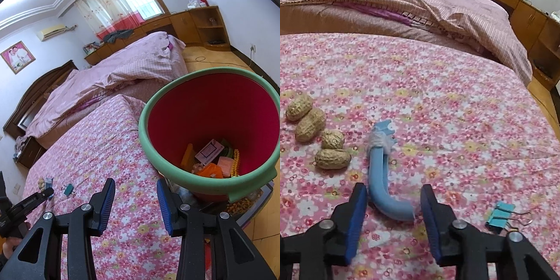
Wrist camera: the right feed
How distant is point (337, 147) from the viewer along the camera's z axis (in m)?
0.127

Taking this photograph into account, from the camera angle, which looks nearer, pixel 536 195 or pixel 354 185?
pixel 354 185

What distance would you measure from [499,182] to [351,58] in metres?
0.213

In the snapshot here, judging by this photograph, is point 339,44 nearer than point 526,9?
Yes

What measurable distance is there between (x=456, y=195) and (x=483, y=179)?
0.032m

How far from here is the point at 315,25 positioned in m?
0.650

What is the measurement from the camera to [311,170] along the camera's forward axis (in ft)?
0.384

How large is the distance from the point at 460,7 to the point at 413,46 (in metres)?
0.815

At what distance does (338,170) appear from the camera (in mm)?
124

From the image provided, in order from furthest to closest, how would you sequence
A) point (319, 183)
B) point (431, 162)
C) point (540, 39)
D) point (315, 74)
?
1. point (540, 39)
2. point (315, 74)
3. point (431, 162)
4. point (319, 183)

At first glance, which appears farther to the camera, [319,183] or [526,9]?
[526,9]

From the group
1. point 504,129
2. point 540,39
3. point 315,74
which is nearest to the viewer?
point 315,74

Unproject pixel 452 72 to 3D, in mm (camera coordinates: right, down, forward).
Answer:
(45, -91, 245)

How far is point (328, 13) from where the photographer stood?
615 mm

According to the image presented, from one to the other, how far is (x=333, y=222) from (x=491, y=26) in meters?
0.697

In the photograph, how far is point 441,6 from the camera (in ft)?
1.972

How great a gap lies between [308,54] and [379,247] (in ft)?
0.771

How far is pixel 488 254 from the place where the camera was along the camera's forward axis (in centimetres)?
6.9

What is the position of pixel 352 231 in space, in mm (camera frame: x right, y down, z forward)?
(-30, 42, 76)

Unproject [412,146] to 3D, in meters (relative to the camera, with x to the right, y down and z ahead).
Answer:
(-0.006, 0.005, 0.155)

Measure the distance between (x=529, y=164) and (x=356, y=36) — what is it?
290mm

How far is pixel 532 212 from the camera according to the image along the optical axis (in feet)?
0.491

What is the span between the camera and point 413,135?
16.2cm
